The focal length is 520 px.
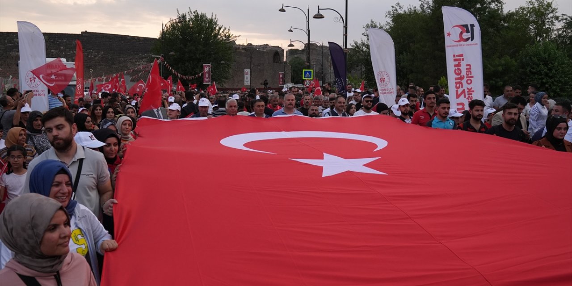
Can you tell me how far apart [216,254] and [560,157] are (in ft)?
14.2

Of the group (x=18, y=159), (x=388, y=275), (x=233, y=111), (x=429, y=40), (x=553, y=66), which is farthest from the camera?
(x=429, y=40)

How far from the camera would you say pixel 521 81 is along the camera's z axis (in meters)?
27.5

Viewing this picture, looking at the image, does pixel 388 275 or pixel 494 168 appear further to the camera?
pixel 494 168

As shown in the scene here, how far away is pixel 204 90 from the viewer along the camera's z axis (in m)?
49.6

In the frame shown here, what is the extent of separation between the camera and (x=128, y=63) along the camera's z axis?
184 ft

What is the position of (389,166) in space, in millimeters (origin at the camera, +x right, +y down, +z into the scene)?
(1118, 250, 5672)

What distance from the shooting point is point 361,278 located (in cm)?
325

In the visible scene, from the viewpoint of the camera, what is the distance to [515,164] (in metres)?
5.71

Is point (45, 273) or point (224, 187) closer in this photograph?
point (45, 273)

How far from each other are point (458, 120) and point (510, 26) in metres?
39.5

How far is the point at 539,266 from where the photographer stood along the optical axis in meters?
3.38

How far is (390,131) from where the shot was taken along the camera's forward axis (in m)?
7.72

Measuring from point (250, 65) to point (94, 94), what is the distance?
49.1 m

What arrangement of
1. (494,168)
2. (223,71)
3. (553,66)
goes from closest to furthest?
(494,168)
(553,66)
(223,71)

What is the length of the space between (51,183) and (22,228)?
82 centimetres

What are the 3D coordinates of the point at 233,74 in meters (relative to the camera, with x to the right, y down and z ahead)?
(-7.22, -9.35, 71.19)

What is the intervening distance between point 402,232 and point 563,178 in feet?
7.68

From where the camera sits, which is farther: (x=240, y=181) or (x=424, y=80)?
(x=424, y=80)

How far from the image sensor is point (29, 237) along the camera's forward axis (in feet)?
8.02

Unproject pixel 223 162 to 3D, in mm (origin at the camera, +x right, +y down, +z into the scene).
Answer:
(-663, 207, 5555)

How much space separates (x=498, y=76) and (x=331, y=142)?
33.9 metres

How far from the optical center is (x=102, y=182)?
4.37 m
